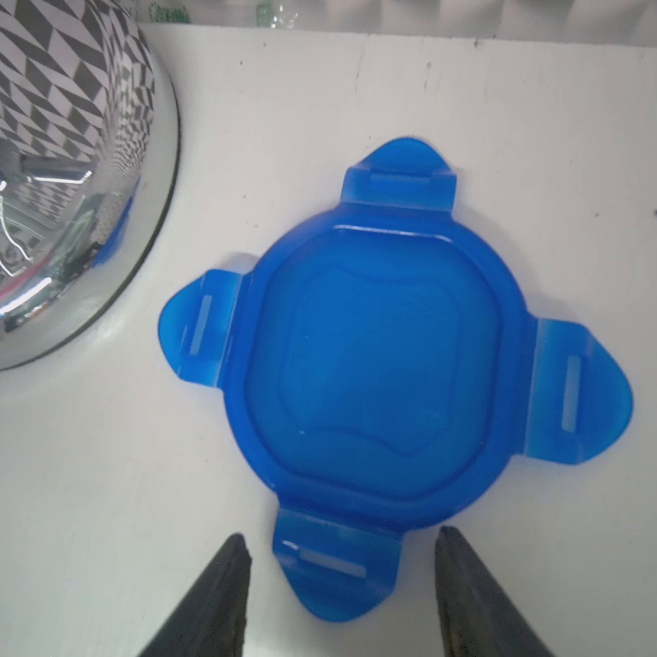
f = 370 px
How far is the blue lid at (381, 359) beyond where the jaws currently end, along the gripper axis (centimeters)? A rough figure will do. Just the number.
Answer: 3
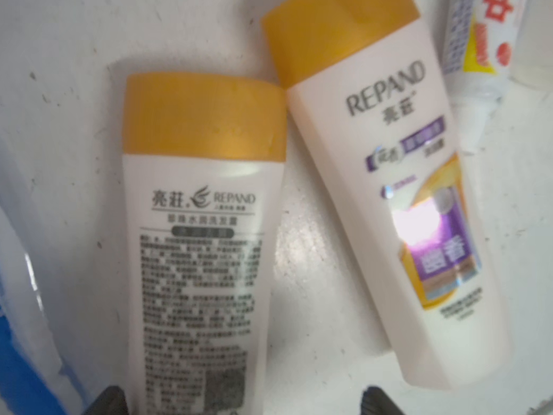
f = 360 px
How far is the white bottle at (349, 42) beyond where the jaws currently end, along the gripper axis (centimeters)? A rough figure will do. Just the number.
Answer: 3
